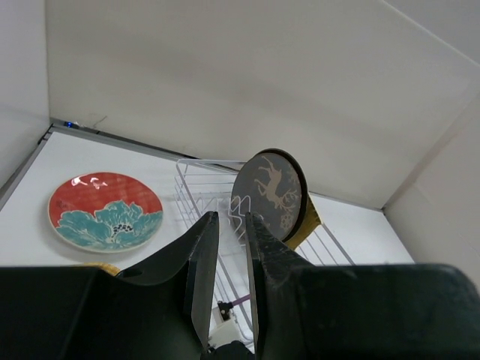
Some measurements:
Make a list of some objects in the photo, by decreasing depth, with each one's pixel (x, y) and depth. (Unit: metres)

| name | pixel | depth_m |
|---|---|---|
| white wire dish rack | [201, 187] | 0.785 |
| dark gray round plate | [274, 184] | 0.651 |
| yellow object | [312, 220] | 0.622 |
| red floral plate | [101, 212] | 0.588 |

